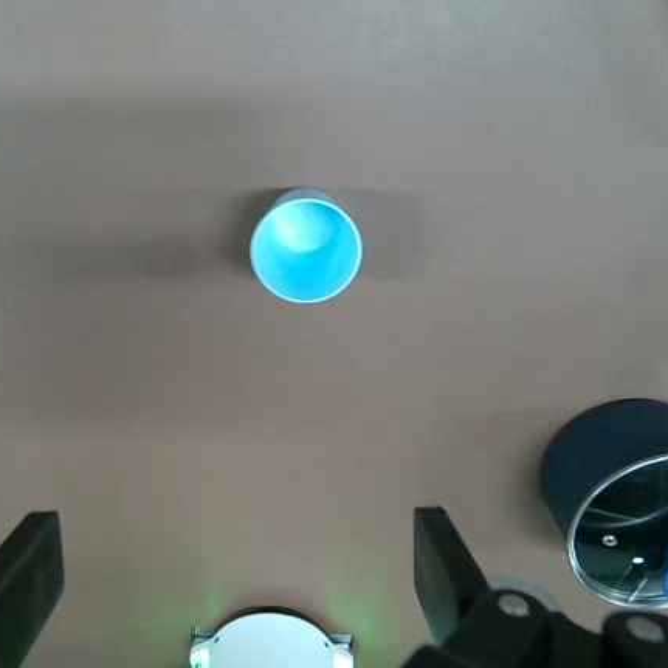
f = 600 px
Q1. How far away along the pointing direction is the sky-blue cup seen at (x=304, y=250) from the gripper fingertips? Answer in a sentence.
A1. Projected onto the approach axis, the distance from the fingertips to the sky-blue cup seen at (x=304, y=250) comes to 13 in.

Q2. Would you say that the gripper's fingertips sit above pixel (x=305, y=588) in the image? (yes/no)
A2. Yes.

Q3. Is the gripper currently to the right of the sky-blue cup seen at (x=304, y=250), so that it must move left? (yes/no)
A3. No

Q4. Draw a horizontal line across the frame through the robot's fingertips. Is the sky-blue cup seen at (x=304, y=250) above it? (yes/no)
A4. Yes.

